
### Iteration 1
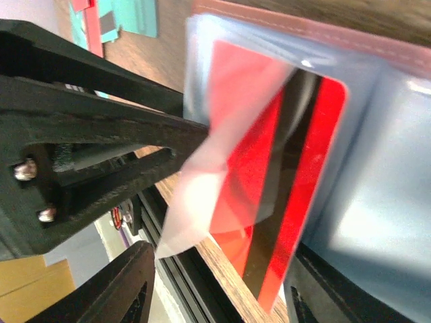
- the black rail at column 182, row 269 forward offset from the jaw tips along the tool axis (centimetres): 9.3
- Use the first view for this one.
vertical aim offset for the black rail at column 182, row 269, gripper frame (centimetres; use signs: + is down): +10.8

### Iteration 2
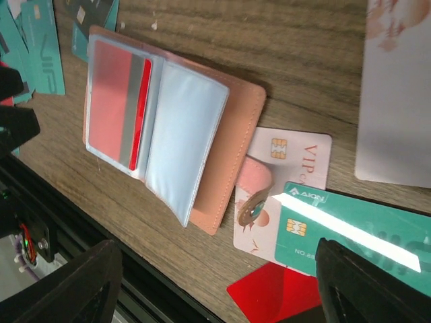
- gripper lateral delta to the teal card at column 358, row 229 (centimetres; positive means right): +7.2
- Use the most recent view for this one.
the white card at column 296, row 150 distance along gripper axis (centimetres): 6.1
